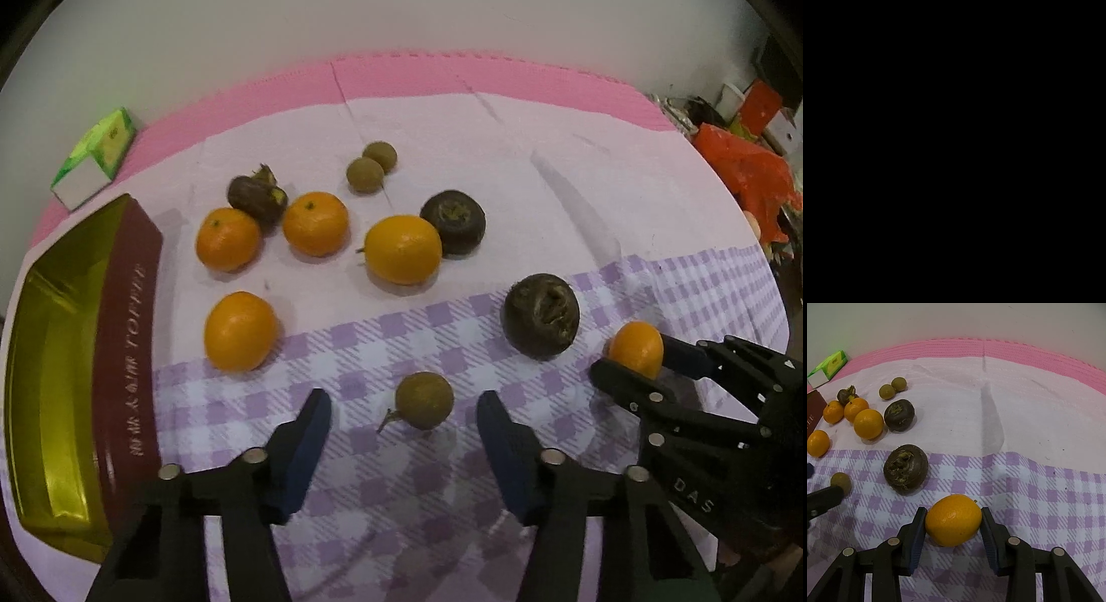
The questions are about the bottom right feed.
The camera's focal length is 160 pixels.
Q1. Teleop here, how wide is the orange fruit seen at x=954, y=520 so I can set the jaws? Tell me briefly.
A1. The orange fruit seen at x=954, y=520 is roughly 3.8 centimeters across.

